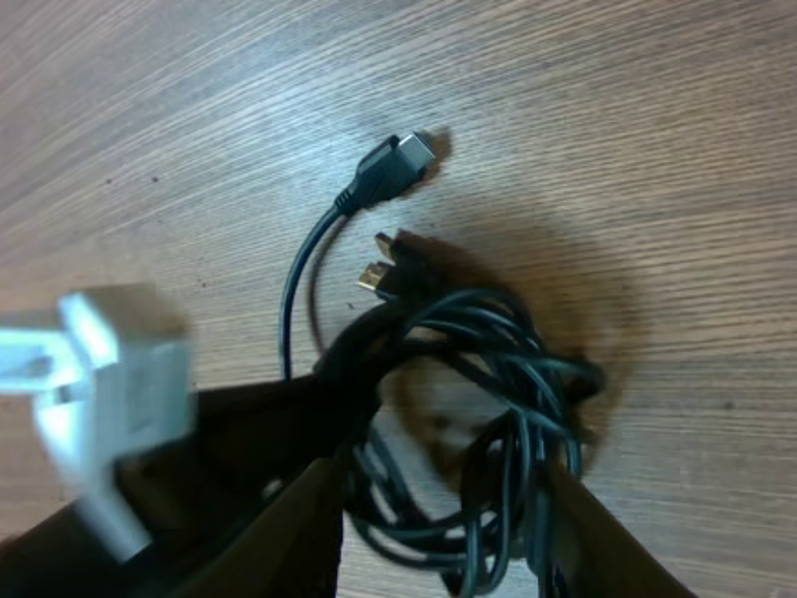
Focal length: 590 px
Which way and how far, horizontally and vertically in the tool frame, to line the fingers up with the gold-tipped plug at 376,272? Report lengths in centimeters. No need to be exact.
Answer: left: 3cm, then down: 4cm
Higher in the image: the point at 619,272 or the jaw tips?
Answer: the point at 619,272
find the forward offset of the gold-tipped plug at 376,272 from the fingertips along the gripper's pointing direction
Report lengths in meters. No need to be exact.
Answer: ~0.17m
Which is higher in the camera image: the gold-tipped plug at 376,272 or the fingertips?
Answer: the gold-tipped plug at 376,272
